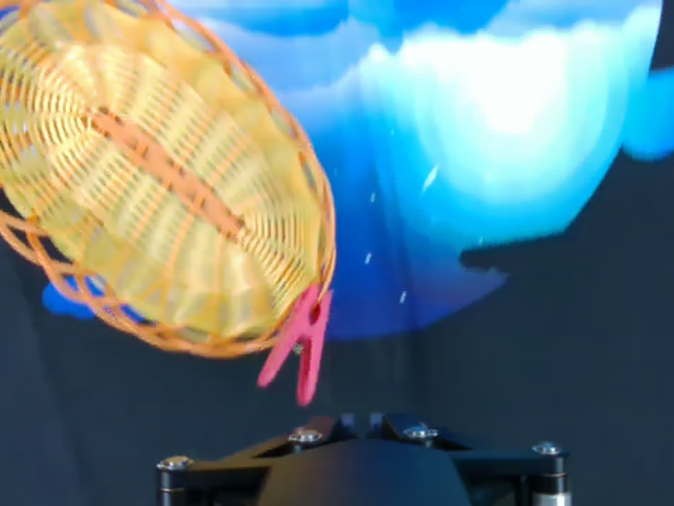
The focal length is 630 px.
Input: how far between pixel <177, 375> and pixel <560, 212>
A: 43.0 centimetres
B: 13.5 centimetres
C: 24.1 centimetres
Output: C
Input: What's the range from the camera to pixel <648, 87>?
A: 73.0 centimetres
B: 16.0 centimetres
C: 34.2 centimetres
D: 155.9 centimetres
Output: C
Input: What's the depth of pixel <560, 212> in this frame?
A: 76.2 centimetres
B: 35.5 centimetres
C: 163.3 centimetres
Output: B
